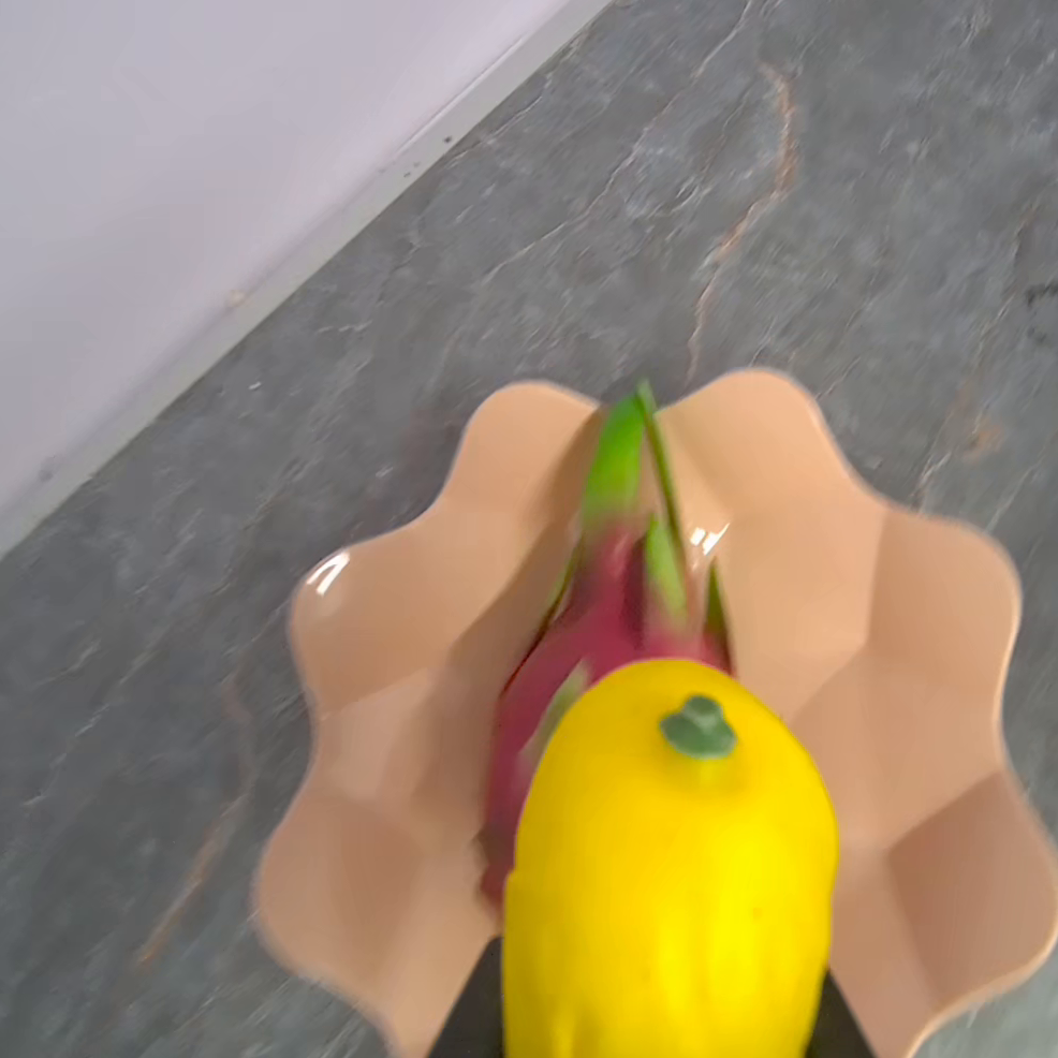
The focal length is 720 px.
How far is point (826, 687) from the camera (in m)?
0.275
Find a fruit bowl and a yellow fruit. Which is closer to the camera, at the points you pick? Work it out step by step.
Fruit bowl: pixel (869, 592), depth ≈ 26.5 cm
Yellow fruit: pixel (676, 843), depth ≈ 6.4 cm
Compare the depths: 6.4 < 26.5
Answer: yellow fruit
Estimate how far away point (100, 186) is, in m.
0.318
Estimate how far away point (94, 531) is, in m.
0.351
